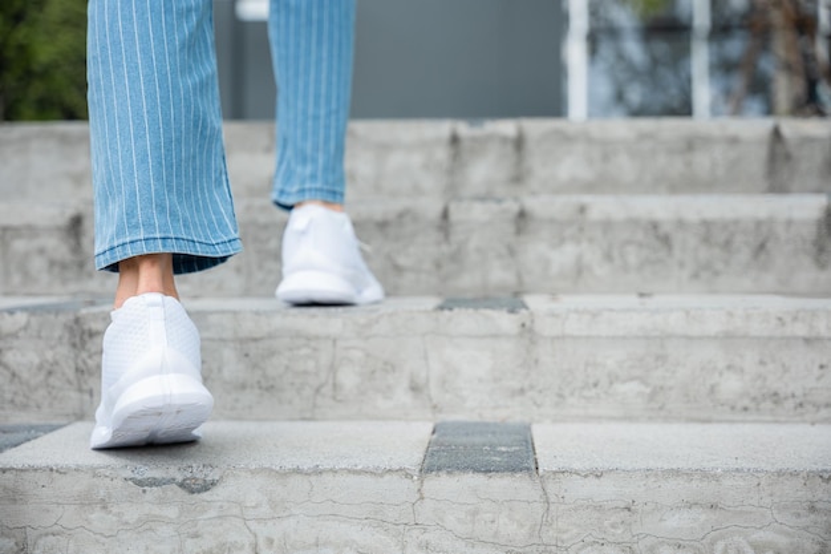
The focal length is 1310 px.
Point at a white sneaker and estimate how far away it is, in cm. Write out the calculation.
Pixel: (150, 376)
Endpoints: (144, 444), (157, 294)
Size in pixels = sqrt((157 - 144)^2 + (444 - 294)^2) = 151 px
Physical size ≈ 13.1 cm
Depth = focal length * physical size / size in pixels = 1310 * 13.1 / 151 = 113.6 cm
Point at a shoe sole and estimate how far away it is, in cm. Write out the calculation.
Pixel: (157, 413)
Endpoints: (92, 437), (210, 393)
Size in pixels = sqrt((210 - 92)^2 + (437 - 393)^2) = 126 px
Physical size ≈ 10.9 cm
Depth = focal length * physical size / size in pixels = 1310 * 10.9 / 126 = 113.3 cm
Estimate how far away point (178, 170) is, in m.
1.15
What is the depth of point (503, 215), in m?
1.60
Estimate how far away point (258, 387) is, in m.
1.36
